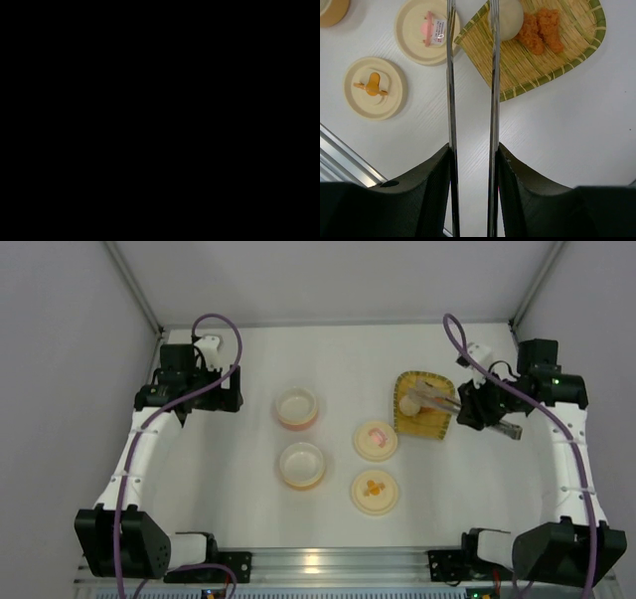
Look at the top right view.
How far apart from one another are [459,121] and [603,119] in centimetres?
25.9

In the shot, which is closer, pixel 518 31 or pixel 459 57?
pixel 518 31

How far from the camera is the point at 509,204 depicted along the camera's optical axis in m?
0.085

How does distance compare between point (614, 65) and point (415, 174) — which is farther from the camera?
point (614, 65)

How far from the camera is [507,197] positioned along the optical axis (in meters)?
0.091

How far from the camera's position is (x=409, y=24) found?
12.94 inches

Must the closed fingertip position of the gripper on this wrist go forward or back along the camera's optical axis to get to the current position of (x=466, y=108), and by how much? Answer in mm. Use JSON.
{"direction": "forward", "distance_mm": 206}

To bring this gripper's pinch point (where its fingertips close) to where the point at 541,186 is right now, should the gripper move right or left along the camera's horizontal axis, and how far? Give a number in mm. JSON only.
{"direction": "right", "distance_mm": 28}

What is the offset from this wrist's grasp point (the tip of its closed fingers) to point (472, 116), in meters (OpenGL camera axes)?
(-0.007, 0.027, -0.207)

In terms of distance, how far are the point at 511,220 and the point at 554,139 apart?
0.976ft

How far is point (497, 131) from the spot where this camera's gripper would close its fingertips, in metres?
0.211

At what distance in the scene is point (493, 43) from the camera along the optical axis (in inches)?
12.40

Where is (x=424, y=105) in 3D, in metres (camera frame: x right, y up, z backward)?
(-0.099, 0.027, -0.360)

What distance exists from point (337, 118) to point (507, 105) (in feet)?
1.080

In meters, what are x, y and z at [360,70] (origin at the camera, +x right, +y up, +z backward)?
(-0.212, 0.089, -0.347)

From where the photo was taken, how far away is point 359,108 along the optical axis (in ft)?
1.174

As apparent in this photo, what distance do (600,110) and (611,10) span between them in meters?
0.165

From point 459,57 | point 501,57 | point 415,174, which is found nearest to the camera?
point 415,174

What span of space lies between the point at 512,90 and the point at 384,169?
29.3 cm

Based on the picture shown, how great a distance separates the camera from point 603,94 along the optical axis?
0.335m

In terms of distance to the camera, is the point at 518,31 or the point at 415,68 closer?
the point at 518,31

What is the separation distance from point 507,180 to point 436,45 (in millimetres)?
295

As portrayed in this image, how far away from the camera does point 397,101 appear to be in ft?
1.145

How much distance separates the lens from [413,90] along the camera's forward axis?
1.171 ft

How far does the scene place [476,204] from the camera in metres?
0.380

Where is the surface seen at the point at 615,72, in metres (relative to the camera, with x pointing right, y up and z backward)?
(0.236, 0.083, -0.329)

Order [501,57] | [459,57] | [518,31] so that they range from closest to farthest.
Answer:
1. [518,31]
2. [501,57]
3. [459,57]
